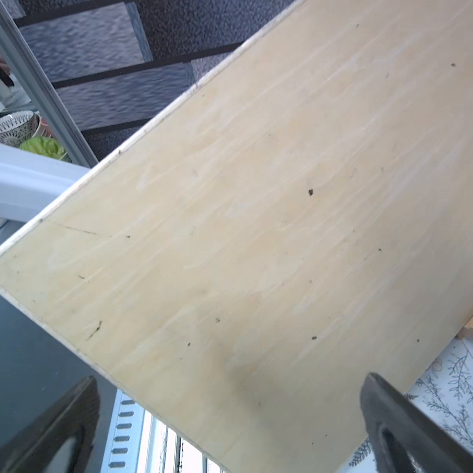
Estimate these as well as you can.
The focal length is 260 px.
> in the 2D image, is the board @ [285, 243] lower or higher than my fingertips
In the 2D image, the board @ [285, 243] appears higher than the fingertips.
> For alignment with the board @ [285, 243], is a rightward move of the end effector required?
yes
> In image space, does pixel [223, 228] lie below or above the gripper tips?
Pixel [223, 228] appears above the gripper tips in the picture.
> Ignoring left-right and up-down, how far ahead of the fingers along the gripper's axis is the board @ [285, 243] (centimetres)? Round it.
Roughly 8 cm ahead of the tips.
